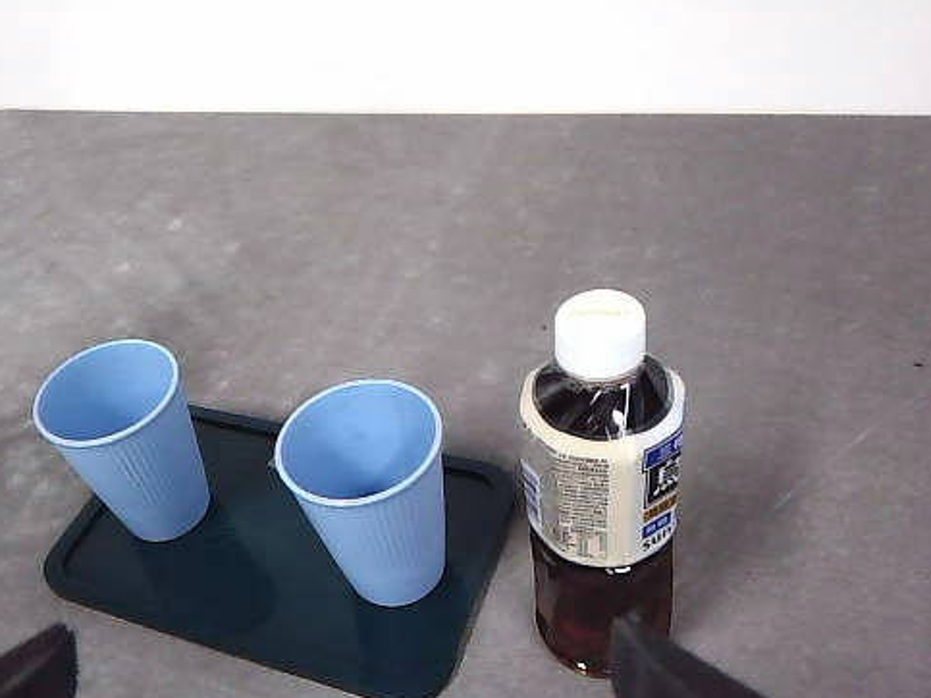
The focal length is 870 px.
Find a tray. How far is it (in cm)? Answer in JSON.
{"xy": [247, 587], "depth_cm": 49.8}
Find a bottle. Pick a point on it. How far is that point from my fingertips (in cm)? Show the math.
Where the fingertips would meet: pixel (350, 649), depth: about 12.3 cm
Bottle: pixel (604, 405), depth: about 31.1 cm
Forward = object depth - fingertip depth = 31.1 - 12.3 = 18.8 cm
Right of the fingertips: about 9.2 cm
Down from the fingertips: about -4.2 cm
Distance = sqrt(forward^2 + right^2 + down^2) = sqrt(18.8^2 + 9.2^2 + (-4.2)^2) = 21.3 cm
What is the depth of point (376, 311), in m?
0.644
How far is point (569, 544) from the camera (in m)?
0.356
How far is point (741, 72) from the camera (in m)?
0.699
